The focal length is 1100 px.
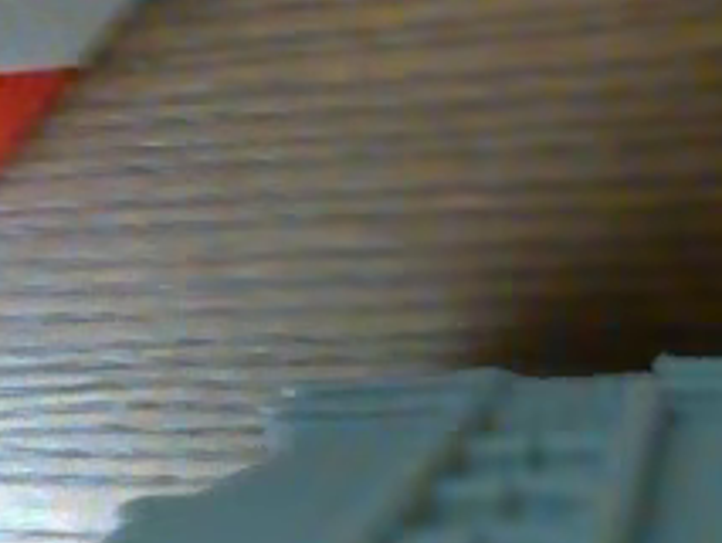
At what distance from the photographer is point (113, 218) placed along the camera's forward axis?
12.1 centimetres

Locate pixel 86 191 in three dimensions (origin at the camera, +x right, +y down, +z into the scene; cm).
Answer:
(-2.7, -0.8, 12.1)

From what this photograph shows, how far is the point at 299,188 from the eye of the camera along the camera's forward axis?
0.113 m

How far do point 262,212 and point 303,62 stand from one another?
16mm

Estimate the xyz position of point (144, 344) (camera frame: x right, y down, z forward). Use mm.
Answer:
(-22, 7, 124)

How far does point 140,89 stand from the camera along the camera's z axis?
11.7 centimetres

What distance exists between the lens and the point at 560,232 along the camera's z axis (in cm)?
10.4

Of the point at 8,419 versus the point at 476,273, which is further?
the point at 8,419

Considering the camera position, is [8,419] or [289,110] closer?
[289,110]

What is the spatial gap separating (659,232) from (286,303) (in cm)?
3.9

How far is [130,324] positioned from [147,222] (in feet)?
0.036

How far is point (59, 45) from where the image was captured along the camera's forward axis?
109 mm

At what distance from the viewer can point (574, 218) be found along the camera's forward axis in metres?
0.104

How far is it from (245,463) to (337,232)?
0.027 meters

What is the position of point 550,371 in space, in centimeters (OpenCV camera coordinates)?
(1.9, 1.0, 10.8)

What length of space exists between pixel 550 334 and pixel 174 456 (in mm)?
43

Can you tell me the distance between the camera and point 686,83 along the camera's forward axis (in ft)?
0.317

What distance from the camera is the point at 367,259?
11.2cm

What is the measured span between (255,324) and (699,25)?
5.4 centimetres

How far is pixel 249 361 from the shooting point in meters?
0.119
